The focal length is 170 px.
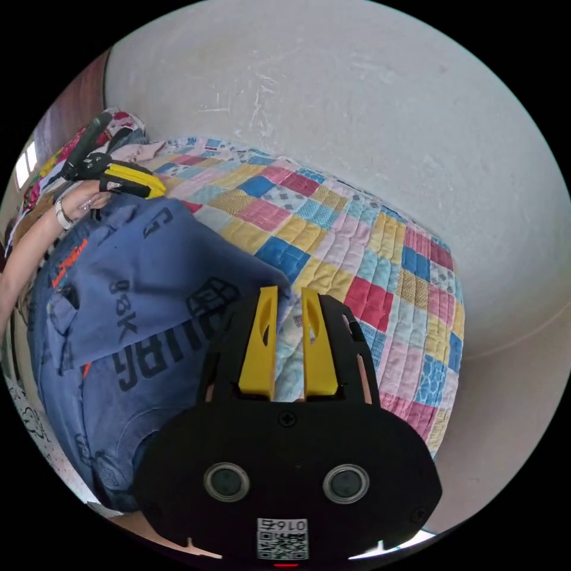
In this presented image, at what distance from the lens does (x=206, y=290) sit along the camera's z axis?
0.197m

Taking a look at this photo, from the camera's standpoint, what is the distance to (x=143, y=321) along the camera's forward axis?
0.163 m

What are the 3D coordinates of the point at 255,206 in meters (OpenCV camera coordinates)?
(-0.059, -0.157, 0.291)

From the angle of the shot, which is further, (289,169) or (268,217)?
(289,169)

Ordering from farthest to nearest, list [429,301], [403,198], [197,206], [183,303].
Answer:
[403,198] → [197,206] → [429,301] → [183,303]

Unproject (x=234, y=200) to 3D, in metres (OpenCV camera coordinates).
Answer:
(-0.103, -0.175, 0.294)

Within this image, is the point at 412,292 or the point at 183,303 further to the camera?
the point at 412,292

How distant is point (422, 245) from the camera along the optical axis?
30.5 centimetres

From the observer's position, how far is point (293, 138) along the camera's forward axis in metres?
0.358

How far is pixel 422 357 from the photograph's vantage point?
18.6 centimetres

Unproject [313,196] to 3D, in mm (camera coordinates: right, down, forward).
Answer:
(60, -205, 332)

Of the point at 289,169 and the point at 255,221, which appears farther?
the point at 289,169

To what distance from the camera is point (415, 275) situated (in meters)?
0.263

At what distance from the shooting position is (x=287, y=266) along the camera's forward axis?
0.799 ft

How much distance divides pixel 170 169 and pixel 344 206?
53.4 centimetres

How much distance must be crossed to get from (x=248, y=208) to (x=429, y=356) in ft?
1.310

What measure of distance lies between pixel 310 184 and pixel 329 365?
404mm

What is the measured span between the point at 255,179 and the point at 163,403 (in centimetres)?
43.9

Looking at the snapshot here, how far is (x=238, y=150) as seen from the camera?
1.408 ft

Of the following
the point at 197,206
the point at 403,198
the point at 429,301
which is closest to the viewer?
the point at 429,301

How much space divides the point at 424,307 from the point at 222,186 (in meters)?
0.475

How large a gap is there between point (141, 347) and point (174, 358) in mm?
52

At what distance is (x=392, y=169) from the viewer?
0.987 feet
